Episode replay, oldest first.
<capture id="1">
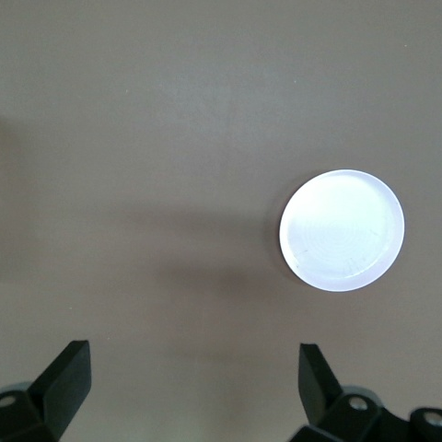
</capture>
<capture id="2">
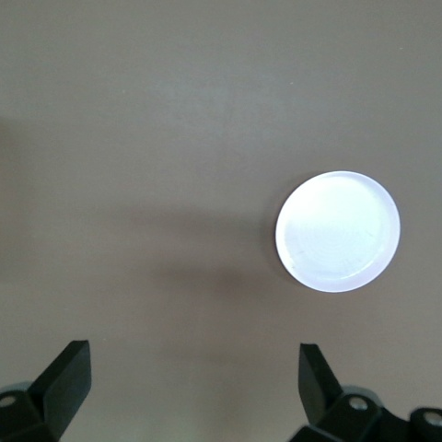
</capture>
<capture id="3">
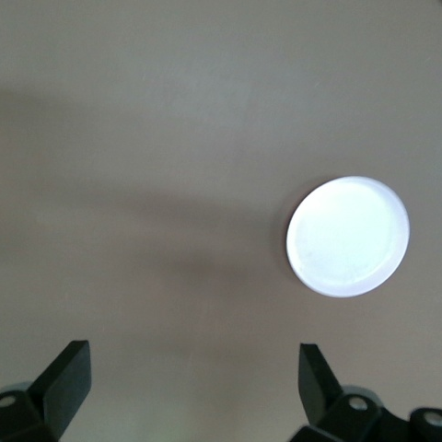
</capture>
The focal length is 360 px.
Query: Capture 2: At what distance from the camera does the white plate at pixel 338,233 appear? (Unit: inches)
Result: about 21.5 inches
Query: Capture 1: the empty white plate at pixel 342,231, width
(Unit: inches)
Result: about 7.4 inches
